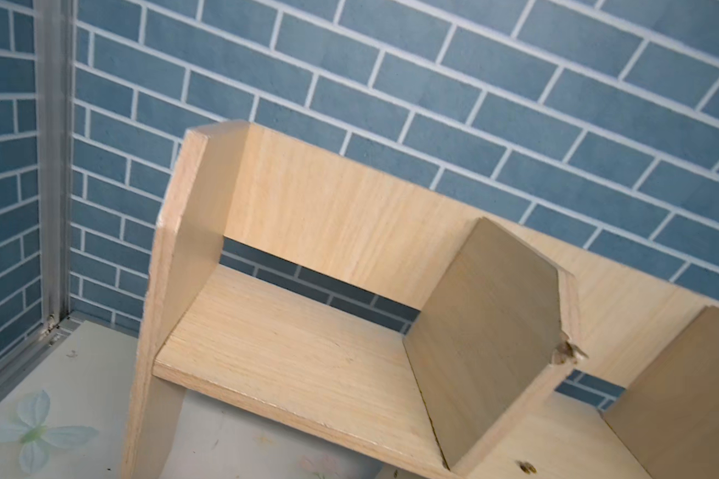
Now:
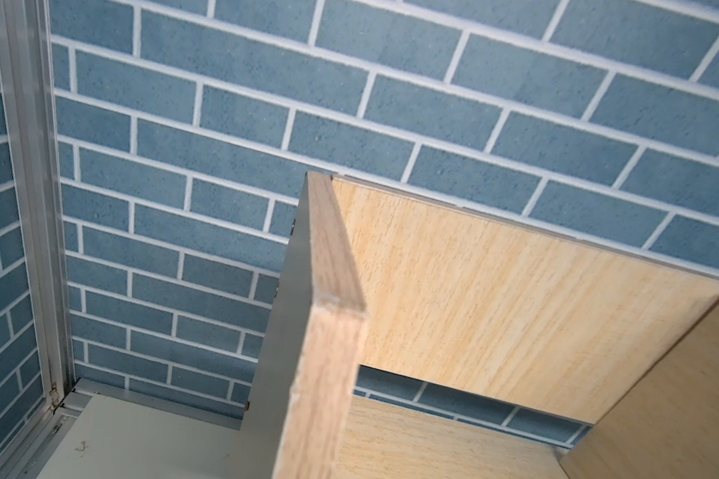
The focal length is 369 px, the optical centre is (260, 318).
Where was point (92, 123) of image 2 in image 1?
[103, 92]
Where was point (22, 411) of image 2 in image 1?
[23, 328]
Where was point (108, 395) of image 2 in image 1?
[96, 323]
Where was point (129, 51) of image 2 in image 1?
[136, 39]
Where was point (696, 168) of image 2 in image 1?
[548, 168]
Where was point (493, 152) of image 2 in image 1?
[404, 143]
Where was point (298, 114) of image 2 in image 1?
[261, 100]
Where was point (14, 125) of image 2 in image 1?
[42, 87]
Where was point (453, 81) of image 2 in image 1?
[374, 86]
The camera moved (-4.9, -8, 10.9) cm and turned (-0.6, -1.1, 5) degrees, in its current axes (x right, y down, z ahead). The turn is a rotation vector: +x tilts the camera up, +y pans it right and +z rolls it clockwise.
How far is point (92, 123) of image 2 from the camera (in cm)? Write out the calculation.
Same point in image 1: (103, 92)
Lens distortion: small, but non-square pixels can throw off triangulation
Depth by eye ≈ 38.4 cm
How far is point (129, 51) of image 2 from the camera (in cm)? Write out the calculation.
Same point in image 1: (136, 39)
Lens distortion: small, but non-square pixels can throw off triangulation
Depth by eye ≈ 34.9 cm
